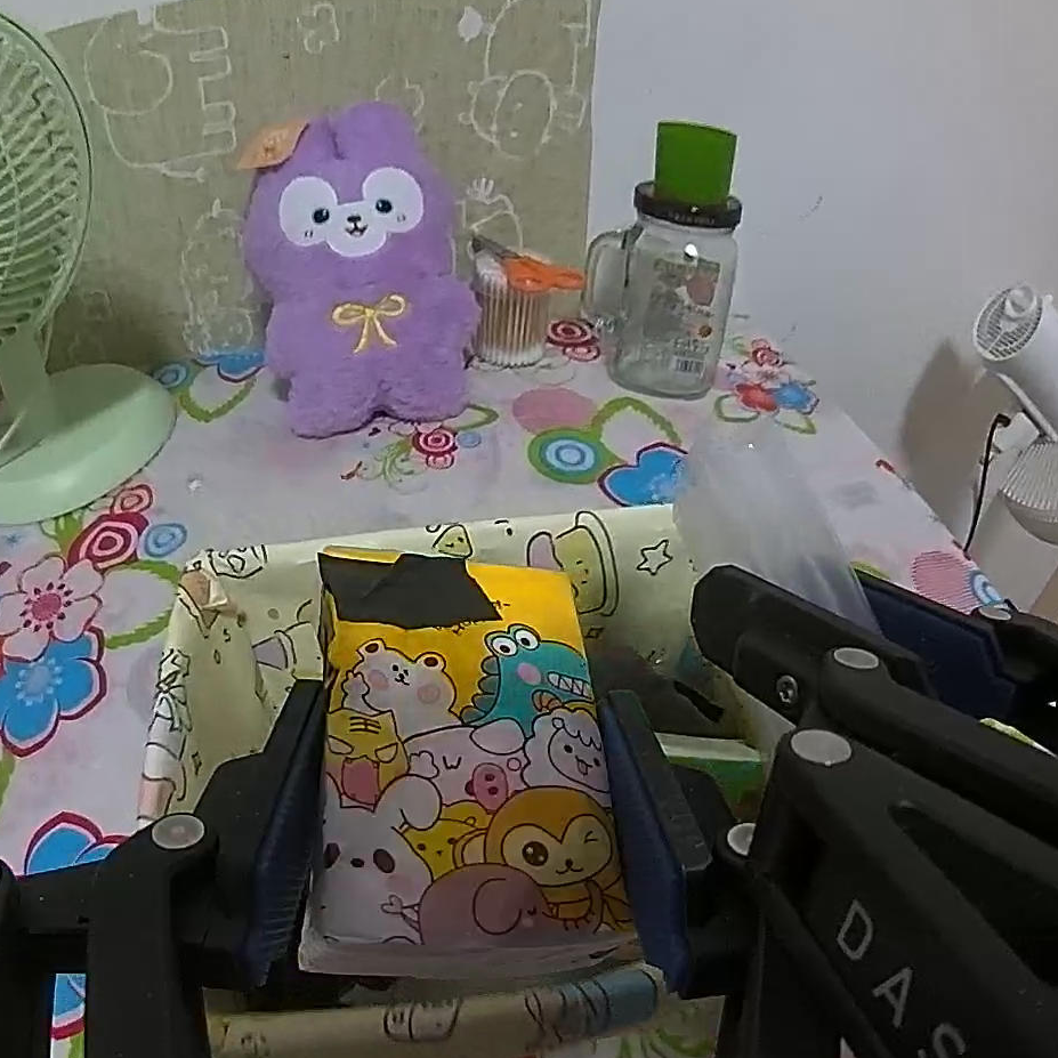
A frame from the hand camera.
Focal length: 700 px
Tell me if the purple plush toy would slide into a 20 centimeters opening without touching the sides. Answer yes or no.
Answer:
Yes
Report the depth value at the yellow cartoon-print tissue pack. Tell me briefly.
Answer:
8.9 centimeters, roughly.
